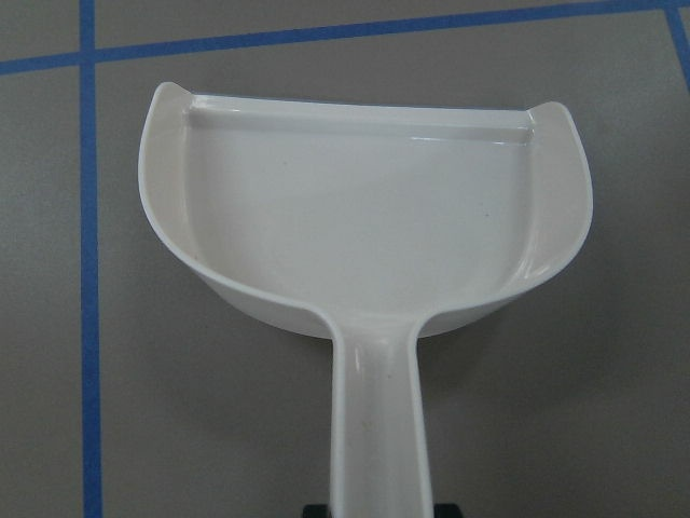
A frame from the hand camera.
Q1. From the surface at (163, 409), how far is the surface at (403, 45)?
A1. 270 mm

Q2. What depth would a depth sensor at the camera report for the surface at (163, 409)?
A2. 280 mm

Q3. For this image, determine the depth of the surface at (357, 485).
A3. 154 mm

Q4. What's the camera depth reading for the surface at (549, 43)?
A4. 333 mm

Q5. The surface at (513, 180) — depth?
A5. 299 mm

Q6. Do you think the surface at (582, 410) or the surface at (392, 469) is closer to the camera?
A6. the surface at (392, 469)

